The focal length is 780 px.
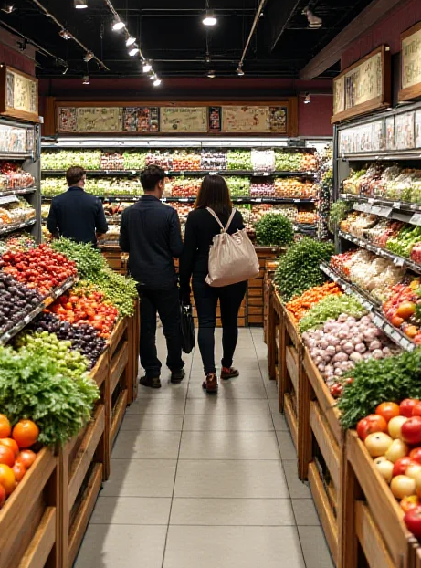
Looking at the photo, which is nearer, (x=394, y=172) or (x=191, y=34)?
(x=394, y=172)

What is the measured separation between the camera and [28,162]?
9936 mm

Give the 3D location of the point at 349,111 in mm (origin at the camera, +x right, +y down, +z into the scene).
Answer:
(1372, -1701, 7736)

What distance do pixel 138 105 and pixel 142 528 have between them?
10.3m

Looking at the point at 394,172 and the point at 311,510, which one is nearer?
the point at 311,510

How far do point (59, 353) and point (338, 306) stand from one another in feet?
7.01

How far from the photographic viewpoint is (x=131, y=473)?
5.48 meters

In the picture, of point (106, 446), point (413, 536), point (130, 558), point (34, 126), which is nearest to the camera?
point (413, 536)

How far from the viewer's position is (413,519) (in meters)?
2.57

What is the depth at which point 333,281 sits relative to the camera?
718 cm

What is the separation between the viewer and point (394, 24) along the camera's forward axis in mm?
6495

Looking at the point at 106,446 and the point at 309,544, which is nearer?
the point at 309,544

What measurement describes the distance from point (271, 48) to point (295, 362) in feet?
22.8

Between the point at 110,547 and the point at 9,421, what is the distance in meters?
1.30

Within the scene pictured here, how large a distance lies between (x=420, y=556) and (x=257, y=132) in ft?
39.0

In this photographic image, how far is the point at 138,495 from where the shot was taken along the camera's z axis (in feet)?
16.7

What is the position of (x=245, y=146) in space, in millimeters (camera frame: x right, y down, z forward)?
(588, -2329, 13280)

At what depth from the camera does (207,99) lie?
13.8 metres

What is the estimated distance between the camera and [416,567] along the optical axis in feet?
7.83

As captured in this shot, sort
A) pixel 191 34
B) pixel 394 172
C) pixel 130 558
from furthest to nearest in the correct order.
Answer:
1. pixel 191 34
2. pixel 394 172
3. pixel 130 558

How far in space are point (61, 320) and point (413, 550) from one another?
142 inches

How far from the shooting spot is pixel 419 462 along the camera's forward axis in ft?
9.82

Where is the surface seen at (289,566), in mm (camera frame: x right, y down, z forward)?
(408, 1467, 4071)
